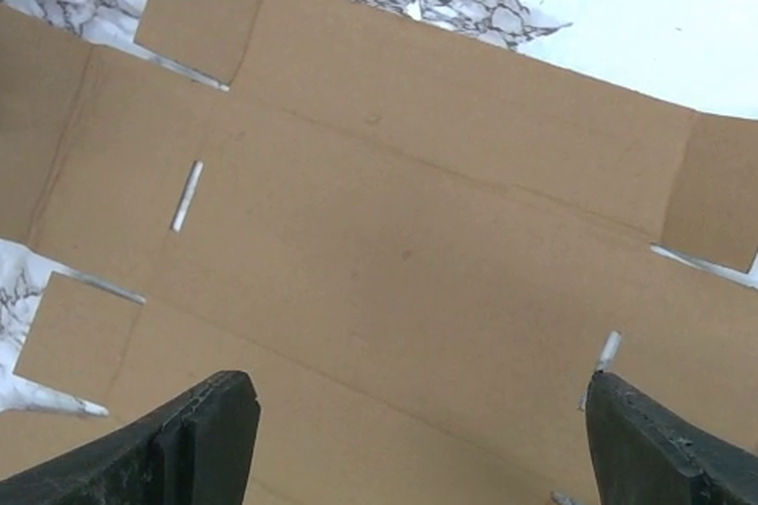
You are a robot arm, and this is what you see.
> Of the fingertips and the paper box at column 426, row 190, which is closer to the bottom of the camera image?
the fingertips
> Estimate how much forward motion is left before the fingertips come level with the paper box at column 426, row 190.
11.3 centimeters
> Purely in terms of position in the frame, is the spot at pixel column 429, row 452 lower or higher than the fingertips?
lower
